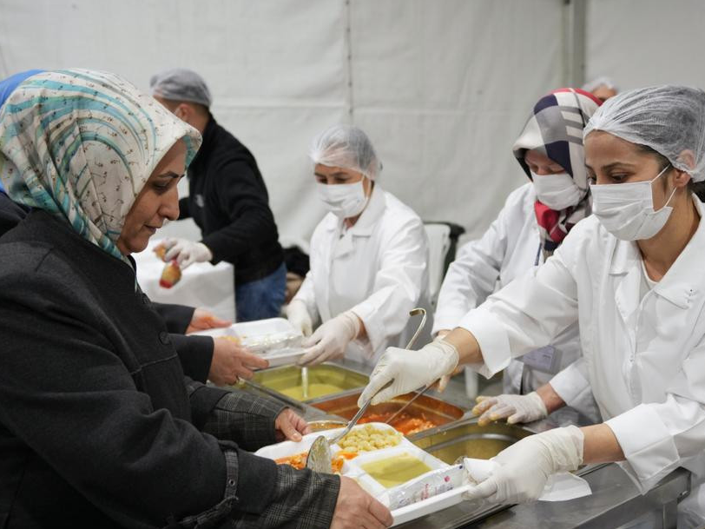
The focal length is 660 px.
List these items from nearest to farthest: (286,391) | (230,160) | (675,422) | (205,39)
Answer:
1. (675,422)
2. (286,391)
3. (230,160)
4. (205,39)

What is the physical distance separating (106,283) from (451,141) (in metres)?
4.84

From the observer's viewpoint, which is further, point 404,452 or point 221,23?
point 221,23

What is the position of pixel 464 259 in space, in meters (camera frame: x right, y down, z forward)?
(0.42, -0.02, 2.46)

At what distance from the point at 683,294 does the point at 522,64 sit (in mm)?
5076

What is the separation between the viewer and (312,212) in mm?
4841

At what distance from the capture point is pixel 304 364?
2.20m

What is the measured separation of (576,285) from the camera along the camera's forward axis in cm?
173

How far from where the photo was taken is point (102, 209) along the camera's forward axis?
3.45 feet

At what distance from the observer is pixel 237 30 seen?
4.39 metres

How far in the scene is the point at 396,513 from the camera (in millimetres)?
1128

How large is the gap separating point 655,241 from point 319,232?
1.67 metres

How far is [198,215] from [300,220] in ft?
4.95

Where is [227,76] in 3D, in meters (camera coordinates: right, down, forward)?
(-0.81, -1.23, 4.38)

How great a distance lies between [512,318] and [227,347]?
2.58 ft

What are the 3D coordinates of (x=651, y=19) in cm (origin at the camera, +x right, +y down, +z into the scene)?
(253, -207, 557)

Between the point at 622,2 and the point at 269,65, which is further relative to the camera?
the point at 622,2

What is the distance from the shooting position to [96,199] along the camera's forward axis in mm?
1040

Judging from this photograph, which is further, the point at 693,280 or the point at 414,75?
the point at 414,75

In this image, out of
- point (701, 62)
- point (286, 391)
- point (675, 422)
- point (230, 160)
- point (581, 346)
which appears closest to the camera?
point (675, 422)

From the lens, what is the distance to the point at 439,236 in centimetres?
461

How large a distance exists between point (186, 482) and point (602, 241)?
1.14 m

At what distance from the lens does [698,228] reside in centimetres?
143
